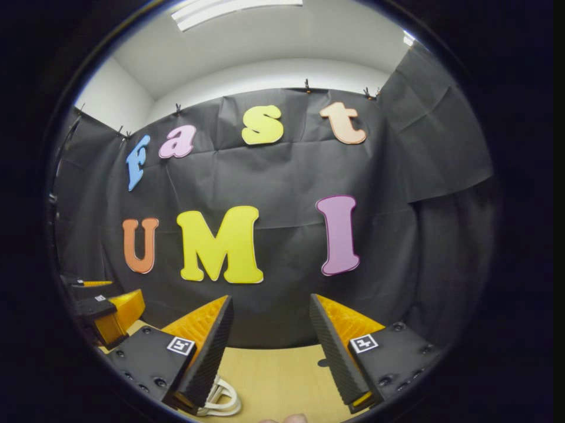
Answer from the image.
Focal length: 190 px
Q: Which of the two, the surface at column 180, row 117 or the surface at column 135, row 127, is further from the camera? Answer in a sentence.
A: The surface at column 135, row 127 is deeper.
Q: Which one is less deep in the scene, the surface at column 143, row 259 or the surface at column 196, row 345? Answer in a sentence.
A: That's the surface at column 196, row 345.
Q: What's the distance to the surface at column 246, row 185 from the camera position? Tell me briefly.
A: Somewhere near 0.730 m.
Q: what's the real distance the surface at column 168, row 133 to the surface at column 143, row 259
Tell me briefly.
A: About 0.863 m.
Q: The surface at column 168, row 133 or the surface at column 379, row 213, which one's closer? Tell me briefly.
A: The surface at column 379, row 213, it seems.
